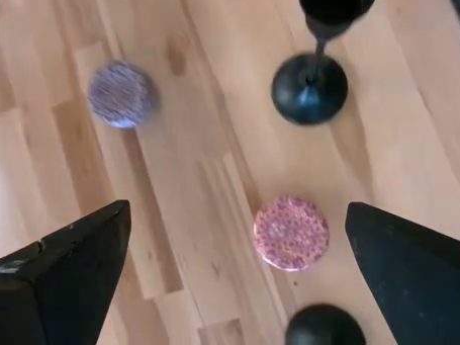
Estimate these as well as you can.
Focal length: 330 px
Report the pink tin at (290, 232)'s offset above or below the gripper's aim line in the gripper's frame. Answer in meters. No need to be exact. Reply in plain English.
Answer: The up/down move of the end effector in its own frame that lines it up with the pink tin at (290, 232) is 0.09 m down.
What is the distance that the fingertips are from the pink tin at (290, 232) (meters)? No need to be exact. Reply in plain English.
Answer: Straight-line range from the fingertips to the pink tin at (290, 232): 0.17 m.
